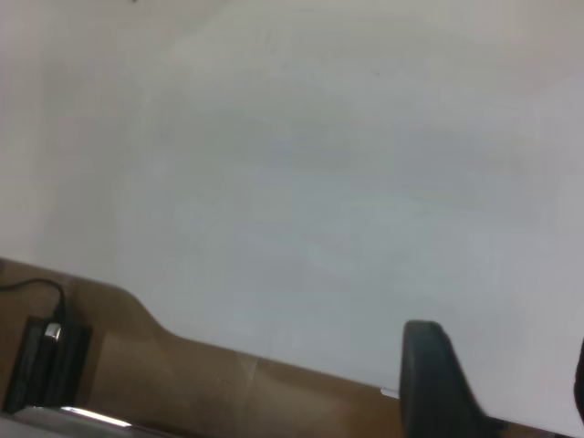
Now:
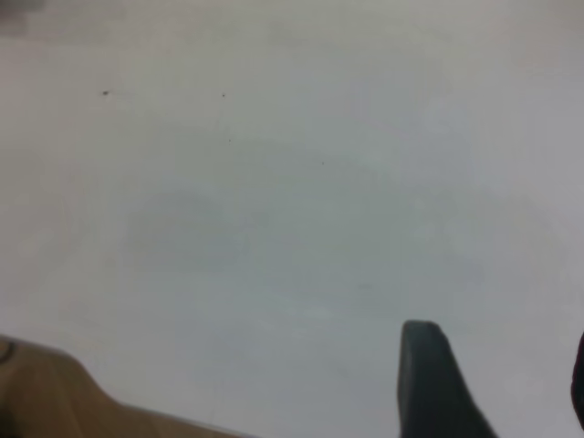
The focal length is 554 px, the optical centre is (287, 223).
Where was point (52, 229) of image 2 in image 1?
[93, 159]
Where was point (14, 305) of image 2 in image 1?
[63, 240]
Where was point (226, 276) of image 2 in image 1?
[275, 205]
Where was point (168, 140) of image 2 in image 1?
[205, 53]
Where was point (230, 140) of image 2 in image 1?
[272, 50]
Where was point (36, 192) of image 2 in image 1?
[72, 119]
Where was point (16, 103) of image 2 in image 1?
[41, 18]
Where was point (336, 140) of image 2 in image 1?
[392, 44]
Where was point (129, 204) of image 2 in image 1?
[168, 130]
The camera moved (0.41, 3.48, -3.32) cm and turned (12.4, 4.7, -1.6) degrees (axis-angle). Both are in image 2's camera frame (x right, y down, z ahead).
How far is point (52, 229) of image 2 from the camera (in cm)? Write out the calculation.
Same point in image 1: (93, 159)
Lens distortion: small
Corrected for the turn = (93, 159) rotated by (-12.4, -4.7, 1.6) degrees = (41, 273)
Disparity in y = 273 − 229 = 44 px
Pixels from centre = 273 − 223 = 50 px
Depth = (focal length × move down − pixels from centre × move ahead) / disparity = (554 × 3.48 − 50 × (-3.32)) / 44 = (1927.92 − (-166)) / 44 = 2093.92 / 44 = 47.6 cm
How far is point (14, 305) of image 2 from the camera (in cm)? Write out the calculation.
Same point in image 1: (63, 240)
Lens distortion: small
Corrected for the turn = (63, 240) rotated by (-12.4, -4.7, 1.6) degrees = (-2, 358)
Disparity in y = 358 − 305 = 53 px
Pixels from centre = 358 − 223 = 135 px
Depth = (focal length × move down − pixels from centre × move ahead) / disparity = (554 × 3.48 − 135 × (-3.32)) / 53 = (1927.92 − (-448.2)) / 53 = 2376.12 / 53 = 44.8 cm
